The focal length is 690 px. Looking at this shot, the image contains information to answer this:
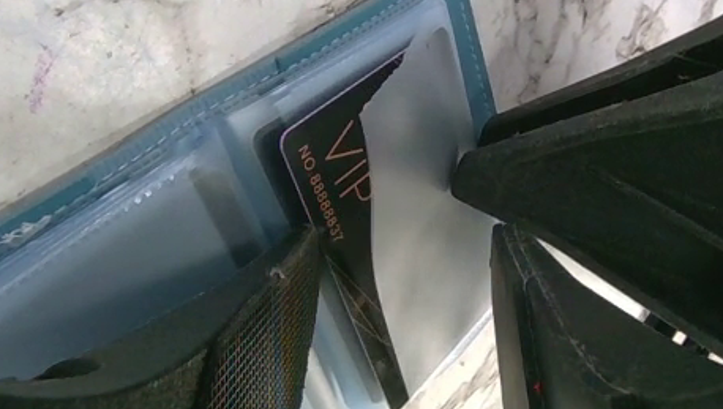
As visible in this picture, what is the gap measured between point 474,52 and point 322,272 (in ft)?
0.226

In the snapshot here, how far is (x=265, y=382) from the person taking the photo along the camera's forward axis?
0.100 m

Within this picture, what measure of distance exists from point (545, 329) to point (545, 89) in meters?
0.136

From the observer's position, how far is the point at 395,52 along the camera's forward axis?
0.157 metres

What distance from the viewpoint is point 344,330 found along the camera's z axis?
0.560 feet

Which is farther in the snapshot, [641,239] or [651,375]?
[641,239]

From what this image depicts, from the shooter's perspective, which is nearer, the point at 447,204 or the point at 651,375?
the point at 651,375

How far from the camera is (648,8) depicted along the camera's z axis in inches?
9.23

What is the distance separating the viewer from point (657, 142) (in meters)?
0.138

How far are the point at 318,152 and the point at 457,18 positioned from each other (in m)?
0.053

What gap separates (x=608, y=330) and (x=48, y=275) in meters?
0.094

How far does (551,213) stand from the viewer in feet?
0.525

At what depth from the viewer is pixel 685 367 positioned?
7.0 cm

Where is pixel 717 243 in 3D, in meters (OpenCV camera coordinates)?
(0.076, 0.009, 0.139)

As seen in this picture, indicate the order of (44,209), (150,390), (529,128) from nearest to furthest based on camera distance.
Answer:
1. (150,390)
2. (44,209)
3. (529,128)

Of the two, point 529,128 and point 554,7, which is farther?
point 554,7

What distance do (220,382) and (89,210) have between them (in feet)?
0.197

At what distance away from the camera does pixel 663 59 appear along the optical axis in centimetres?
15.2

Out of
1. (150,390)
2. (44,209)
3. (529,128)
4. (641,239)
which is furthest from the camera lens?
(529,128)

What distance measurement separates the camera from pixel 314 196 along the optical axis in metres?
0.149

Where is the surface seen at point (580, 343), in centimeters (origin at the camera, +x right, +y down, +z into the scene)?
(2.6, 1.7, 8.1)

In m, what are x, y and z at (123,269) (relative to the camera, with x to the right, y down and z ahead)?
(-0.043, 0.012, 0.133)
